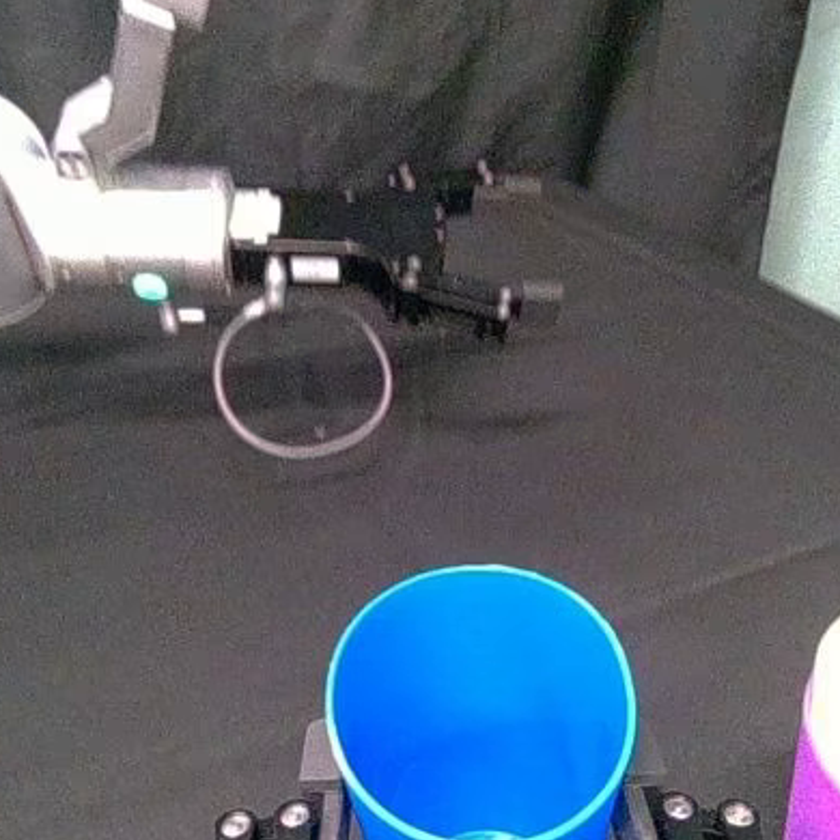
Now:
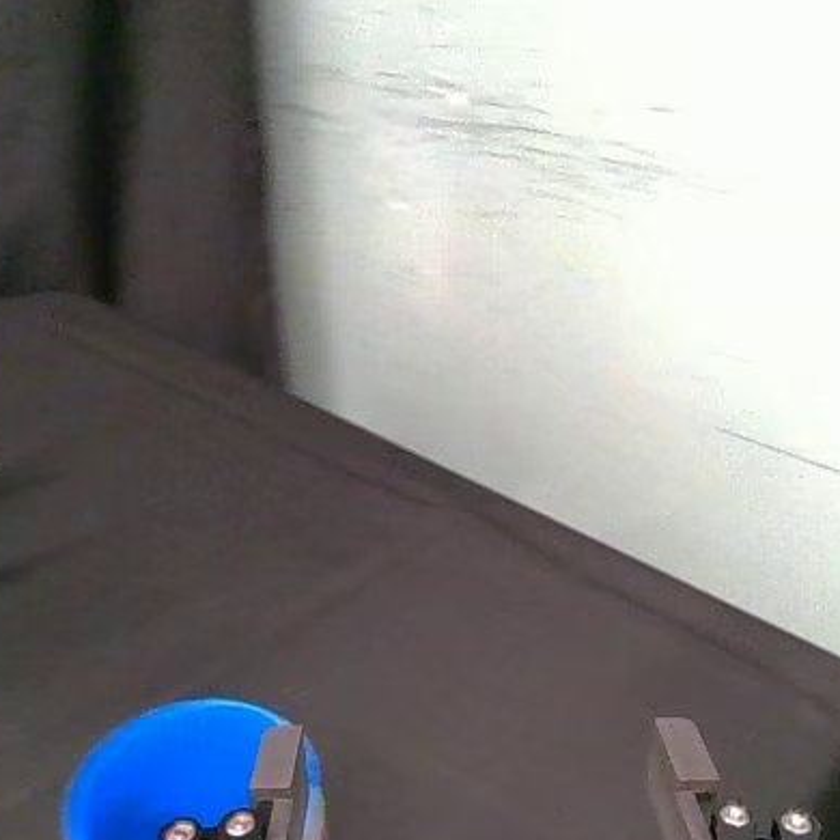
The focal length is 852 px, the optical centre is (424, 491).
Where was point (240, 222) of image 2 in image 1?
[747, 117]
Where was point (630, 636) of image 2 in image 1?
out of view
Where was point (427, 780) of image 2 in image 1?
out of view
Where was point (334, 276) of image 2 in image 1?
[826, 194]
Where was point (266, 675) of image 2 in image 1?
[831, 585]
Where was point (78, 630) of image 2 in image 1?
[608, 489]
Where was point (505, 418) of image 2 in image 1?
out of view
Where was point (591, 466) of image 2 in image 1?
out of view
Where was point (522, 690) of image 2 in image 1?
out of view
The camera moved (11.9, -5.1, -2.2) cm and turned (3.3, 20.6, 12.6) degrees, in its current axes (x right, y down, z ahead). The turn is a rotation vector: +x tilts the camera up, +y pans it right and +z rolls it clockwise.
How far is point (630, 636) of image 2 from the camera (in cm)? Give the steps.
Same point in image 1: out of view, so can't triangulate
Depth by eye ≈ 42.8 cm
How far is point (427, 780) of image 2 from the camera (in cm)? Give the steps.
Same point in image 1: out of view, so can't triangulate
Depth by eye ≈ 35.5 cm
